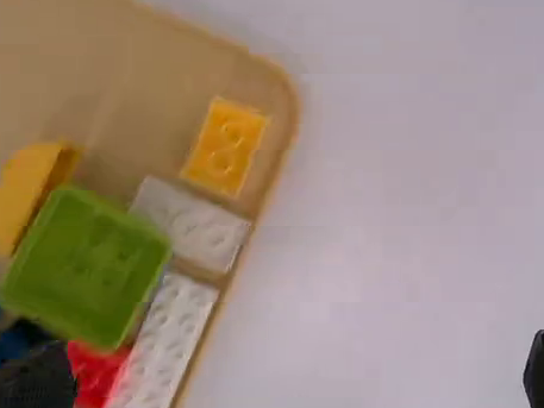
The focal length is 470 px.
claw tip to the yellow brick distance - 0.176 m
